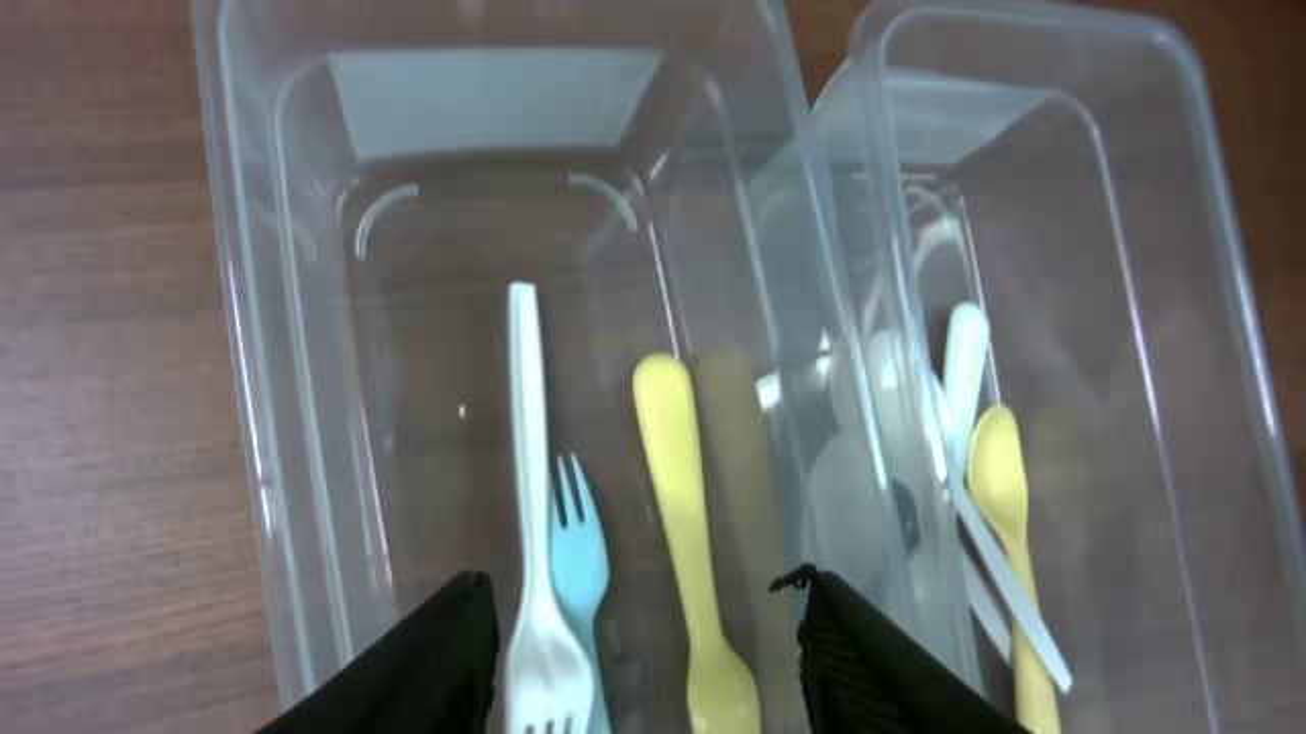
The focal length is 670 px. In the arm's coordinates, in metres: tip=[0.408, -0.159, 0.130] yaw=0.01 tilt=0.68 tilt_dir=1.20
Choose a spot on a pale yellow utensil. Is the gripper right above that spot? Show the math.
Pale yellow utensil: pixel (723, 690)
Going straight down, the gripper lands at: (534, 531)
Error right in the picture ~ 0.068 m
Error up in the picture ~ -0.055 m
Picture right, in the arm's axes = (cos(yaw), sin(yaw)) = (cos(0.01), sin(0.01)) = (1.000, 0.010)
Picture up, in the arm's axes = (-sin(yaw), cos(yaw)) = (-0.010, 1.000)
Move = error right * picture right + error up * picture up = 0.068 * (1.000, 0.010) + (-0.055) * (-0.010, 1.000) = (0.069, -0.054) m
Goal = tip + move = (0.408, -0.159) + (0.069, -0.054) = (0.477, -0.213) m
Distance to move = sqrt(0.069**2 + (-0.054)**2) = 0.088 m
Lined up (within 0.02 m)? 0.088 >= 0.02, so no
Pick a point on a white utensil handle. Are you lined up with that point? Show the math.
White utensil handle: pixel (523, 306)
Going straight down, the gripper lands at: (534, 531)
Error right in the picture ~ -0.006 m
Error up in the picture ~ 0.077 m
Picture right, in the arm's axes = (cos(yaw), sin(yaw)) = (cos(0.01), sin(0.01)) = (1.000, 0.010)
Picture up, in the arm's axes = (-sin(yaw), cos(yaw)) = (-0.010, 1.000)
Move = error right * picture right + error up * picture up = -0.006 * (1.000, 0.010) + 0.077 * (-0.010, 1.000) = (-0.007, 0.077) m
Goal = tip + move = (0.408, -0.159) + (-0.007, 0.077) = (0.401, -0.082) m
Distance to move = sqrt((-0.007)**2 + 0.077**2) = 0.077 m
Lined up (within 0.02 m)? 0.077 >= 0.02, so no
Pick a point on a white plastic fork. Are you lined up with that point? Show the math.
White plastic fork: pixel (551, 675)
Going straight down, the gripper lands at: (534, 531)
Error right in the picture ~ 0.008 m
Error up in the picture ~ -0.045 m
Picture right, in the arm's axes = (cos(yaw), sin(yaw)) = (cos(0.01), sin(0.01)) = (1.000, 0.010)
Picture up, in the arm's axes = (-sin(yaw), cos(yaw)) = (-0.010, 1.000)
Move = error right * picture right + error up * picture up = 0.008 * (1.000, 0.010) + (-0.045) * (-0.010, 1.000) = (0.008, -0.045) m
Goal = tip + move = (0.408, -0.159) + (0.008, -0.045) = (0.416, -0.204) m
Distance to move = sqrt(0.008**2 + (-0.045)**2) = 0.046 m
Lined up (within 0.02 m)? 0.046 >= 0.02, so no
